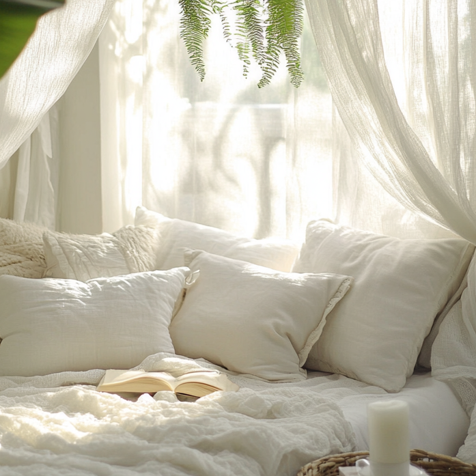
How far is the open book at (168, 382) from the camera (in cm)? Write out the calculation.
Opposite edges: (98, 384), (238, 386)
Physical size: about 37.8 cm
Size in the image = sqrt((238 - 98)^2 + (386 - 384)^2) = 140 px
Focal length: about 880 px
Distance = focal length * physical size / size in the image = 880 * 37.8 / 140 = 237.6 cm
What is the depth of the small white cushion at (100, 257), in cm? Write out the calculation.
Opposite edges: (45, 257), (156, 249)
Physical size: about 37.9 cm
Size in the image = sqrt((156 - 45)^2 + (257 - 249)^2) = 111 px
Distance = focal length * physical size / size in the image = 880 * 37.9 / 111 = 300.5 cm
